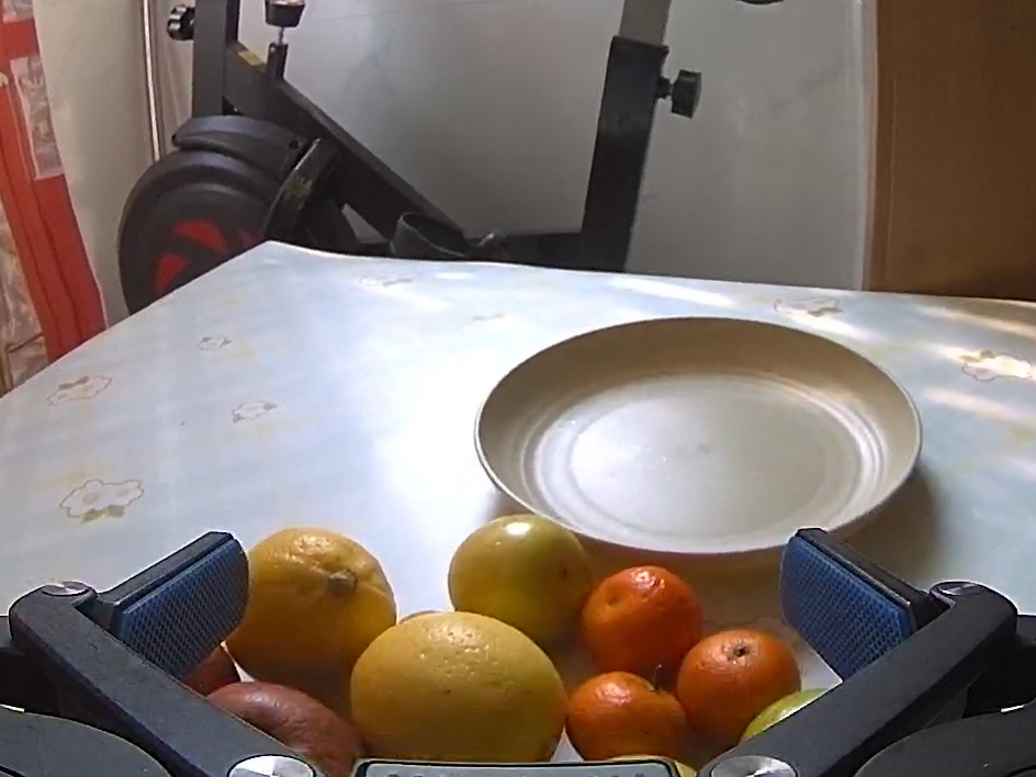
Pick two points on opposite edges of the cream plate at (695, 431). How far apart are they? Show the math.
True span ≈ 19.3 cm
Edge pixels: (475, 435), (920, 435)
Apparent span = 920 − 475 = 445 px
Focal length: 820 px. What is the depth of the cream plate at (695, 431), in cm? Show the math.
Depth = focal length × true span / apparent span = 820 × 19.3 / 445 = 35.6 cm
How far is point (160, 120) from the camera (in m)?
1.35
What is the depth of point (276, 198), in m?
1.03
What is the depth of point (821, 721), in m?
0.07
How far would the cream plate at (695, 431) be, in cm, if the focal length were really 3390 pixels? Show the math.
Depth = focal length × true span / apparent span = 3390 × 19.3 / 445 = 147.0 cm
